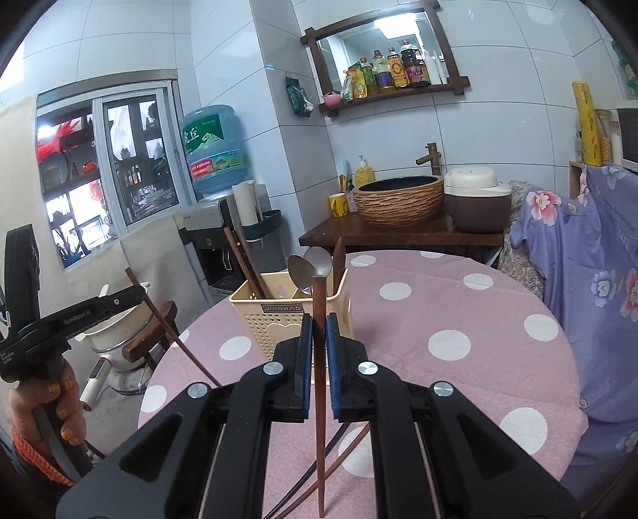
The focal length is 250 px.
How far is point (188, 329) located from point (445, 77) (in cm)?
132.5

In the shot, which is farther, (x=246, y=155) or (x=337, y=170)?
(x=337, y=170)

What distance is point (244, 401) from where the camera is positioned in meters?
0.061

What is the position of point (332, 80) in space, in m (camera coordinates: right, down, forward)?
(0.077, -0.950, 1.063)

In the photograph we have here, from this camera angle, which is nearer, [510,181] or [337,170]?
[510,181]

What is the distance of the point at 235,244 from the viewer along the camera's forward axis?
0.323 m

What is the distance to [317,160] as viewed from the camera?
114.2 cm

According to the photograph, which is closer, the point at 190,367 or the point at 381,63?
the point at 190,367

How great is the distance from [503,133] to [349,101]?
750mm

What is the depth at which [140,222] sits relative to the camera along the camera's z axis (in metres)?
0.909

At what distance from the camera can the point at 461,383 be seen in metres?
0.252

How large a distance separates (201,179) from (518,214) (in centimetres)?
120.8

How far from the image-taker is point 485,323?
0.330m

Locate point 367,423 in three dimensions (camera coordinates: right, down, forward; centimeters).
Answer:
(5.9, 19.9, 24.2)

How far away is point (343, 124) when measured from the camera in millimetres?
1153

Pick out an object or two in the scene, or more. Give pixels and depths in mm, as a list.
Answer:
- cream utensil basket (274, 315): 278 mm

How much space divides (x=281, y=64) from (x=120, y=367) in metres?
1.344

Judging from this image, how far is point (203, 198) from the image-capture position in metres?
1.058
